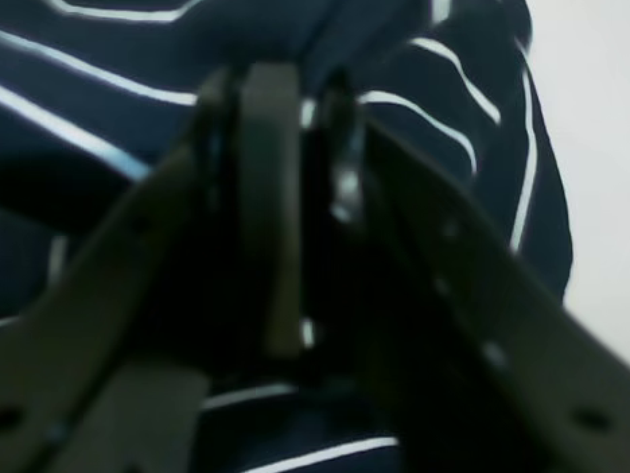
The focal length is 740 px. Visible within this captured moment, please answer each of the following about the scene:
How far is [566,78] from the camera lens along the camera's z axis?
27.5cm

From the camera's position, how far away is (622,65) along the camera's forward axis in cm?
27.7

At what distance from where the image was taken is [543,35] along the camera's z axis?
0.27 metres

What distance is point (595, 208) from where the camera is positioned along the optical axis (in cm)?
28.5

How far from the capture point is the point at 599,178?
284 mm

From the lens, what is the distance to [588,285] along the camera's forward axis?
29.1 centimetres
